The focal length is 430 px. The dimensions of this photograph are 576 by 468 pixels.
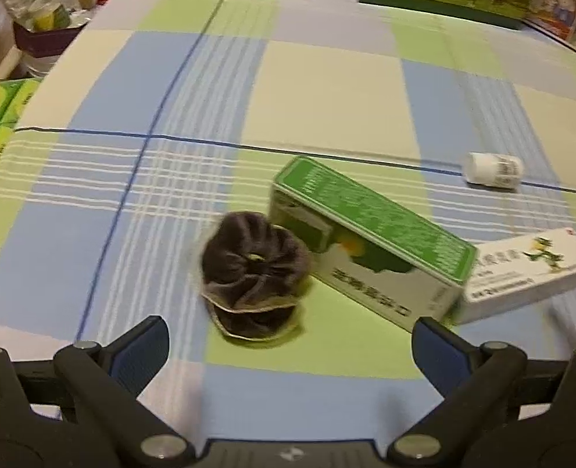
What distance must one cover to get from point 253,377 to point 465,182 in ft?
0.748

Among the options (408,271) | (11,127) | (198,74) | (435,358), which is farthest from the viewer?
(11,127)

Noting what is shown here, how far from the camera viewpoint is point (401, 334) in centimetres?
24.2

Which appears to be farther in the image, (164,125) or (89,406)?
(164,125)

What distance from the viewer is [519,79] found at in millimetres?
454

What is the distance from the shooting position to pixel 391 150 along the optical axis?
34.2cm

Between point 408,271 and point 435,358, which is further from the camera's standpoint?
point 408,271

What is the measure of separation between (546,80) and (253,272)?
1.607ft

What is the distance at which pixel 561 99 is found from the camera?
446 mm

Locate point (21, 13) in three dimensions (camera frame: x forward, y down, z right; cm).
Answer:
(78.9, -51.7, -63.8)

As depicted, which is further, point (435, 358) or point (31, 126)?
point (31, 126)

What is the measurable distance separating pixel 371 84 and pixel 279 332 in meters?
0.275

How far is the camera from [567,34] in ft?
1.804

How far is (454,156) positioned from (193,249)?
23.0 centimetres

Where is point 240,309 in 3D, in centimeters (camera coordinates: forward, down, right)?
(21.1, 3.7, -2.3)

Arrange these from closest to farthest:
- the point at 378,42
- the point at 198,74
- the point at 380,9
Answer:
the point at 198,74
the point at 378,42
the point at 380,9

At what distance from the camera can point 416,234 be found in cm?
21.6

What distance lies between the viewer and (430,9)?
1.743 feet

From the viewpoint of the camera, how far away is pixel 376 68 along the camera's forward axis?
16.46 inches

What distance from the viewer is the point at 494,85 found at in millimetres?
436

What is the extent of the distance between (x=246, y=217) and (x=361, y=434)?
127 mm

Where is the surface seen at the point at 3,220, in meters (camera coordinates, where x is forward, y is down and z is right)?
(0.255, -0.007, -0.198)

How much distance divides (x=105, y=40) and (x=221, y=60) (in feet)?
0.449
